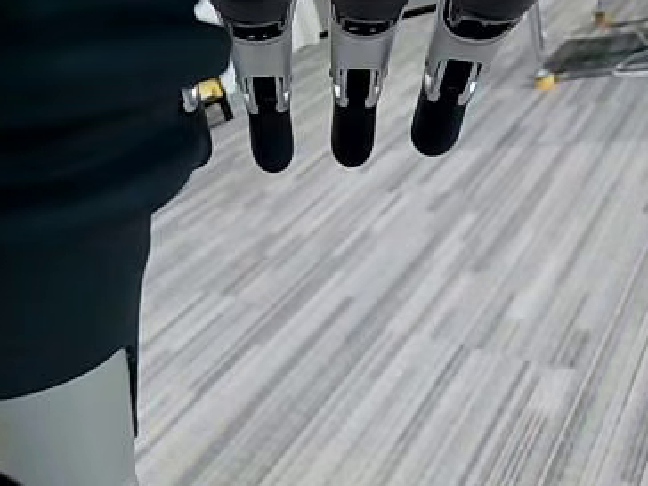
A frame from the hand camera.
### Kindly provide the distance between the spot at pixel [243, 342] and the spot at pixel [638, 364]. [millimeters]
750 millimeters

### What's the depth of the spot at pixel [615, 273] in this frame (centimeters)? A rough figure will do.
102 centimeters

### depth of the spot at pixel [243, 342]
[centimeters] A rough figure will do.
122 centimeters

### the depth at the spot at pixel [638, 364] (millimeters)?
841 millimeters

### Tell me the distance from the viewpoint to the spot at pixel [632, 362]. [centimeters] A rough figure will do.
84 centimeters

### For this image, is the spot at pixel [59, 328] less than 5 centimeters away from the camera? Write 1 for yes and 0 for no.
0

